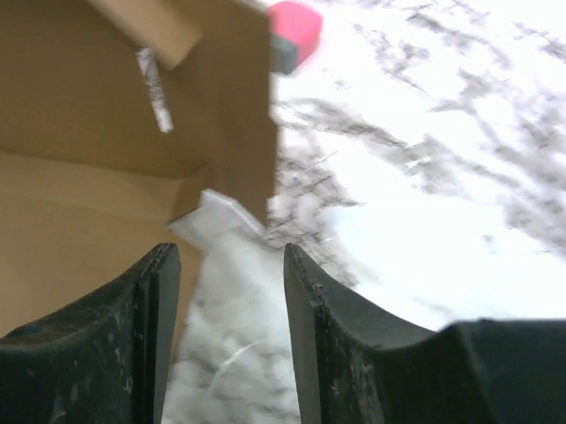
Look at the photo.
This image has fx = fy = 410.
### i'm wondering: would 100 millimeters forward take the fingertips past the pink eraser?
no

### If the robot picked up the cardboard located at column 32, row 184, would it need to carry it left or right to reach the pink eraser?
right

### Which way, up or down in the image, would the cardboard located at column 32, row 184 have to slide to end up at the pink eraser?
up

